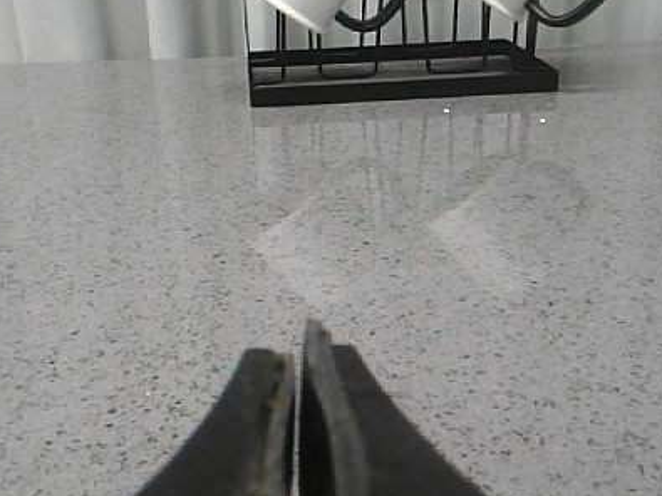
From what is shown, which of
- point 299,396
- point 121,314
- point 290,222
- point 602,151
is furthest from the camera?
point 602,151

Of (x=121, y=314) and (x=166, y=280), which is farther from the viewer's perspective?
(x=166, y=280)

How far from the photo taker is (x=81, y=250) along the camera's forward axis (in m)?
0.375

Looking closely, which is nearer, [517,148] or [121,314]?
[121,314]

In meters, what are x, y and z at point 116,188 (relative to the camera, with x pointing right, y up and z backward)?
(-0.118, 0.033, -0.446)

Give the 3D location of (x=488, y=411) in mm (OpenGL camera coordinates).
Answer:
(49, -51, -262)

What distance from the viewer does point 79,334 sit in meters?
0.308

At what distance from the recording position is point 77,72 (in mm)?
702

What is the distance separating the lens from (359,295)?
13.04 inches

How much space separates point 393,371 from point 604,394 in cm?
6.7

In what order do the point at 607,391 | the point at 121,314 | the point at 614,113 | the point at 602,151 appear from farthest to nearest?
the point at 614,113 > the point at 602,151 > the point at 121,314 > the point at 607,391

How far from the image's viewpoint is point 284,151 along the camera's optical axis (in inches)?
19.58

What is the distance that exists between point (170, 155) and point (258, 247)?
0.494ft

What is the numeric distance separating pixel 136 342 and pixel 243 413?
0.214 m

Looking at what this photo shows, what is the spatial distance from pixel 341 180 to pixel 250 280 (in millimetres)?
124

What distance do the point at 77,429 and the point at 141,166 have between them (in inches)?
9.76

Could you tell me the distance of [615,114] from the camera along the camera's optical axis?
55.1 cm

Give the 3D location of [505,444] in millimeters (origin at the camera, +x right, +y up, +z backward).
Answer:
(51, -58, -248)

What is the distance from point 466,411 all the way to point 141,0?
597 mm

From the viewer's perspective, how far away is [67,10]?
73.1 cm

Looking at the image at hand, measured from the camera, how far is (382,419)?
9.5 cm

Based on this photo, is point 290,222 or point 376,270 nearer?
point 376,270

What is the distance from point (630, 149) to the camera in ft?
1.589
